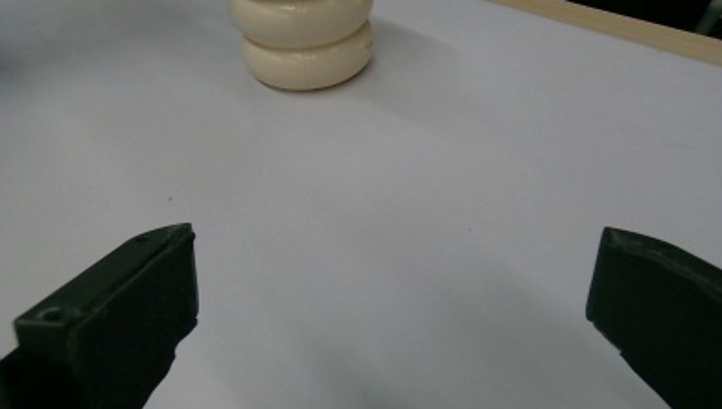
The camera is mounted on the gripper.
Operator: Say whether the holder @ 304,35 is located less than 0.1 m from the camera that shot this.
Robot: No
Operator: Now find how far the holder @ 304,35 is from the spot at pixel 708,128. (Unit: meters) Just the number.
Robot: 0.255
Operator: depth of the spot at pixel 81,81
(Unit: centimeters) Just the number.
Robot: 32.4
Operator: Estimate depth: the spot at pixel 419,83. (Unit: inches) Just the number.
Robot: 11.6
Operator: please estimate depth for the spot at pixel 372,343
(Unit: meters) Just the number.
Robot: 0.168
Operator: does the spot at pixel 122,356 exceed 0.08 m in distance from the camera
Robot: No
